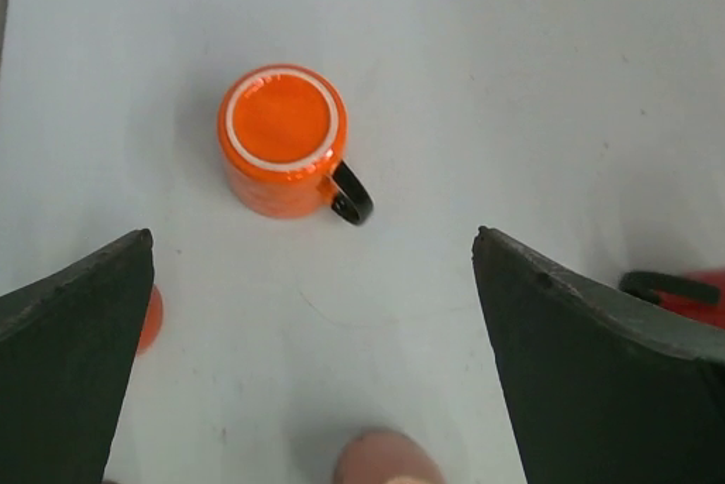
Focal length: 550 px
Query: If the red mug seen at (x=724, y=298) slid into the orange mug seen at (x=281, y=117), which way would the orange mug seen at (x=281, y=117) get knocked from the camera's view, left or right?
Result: left
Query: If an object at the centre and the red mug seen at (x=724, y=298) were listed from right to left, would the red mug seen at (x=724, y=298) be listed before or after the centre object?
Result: before
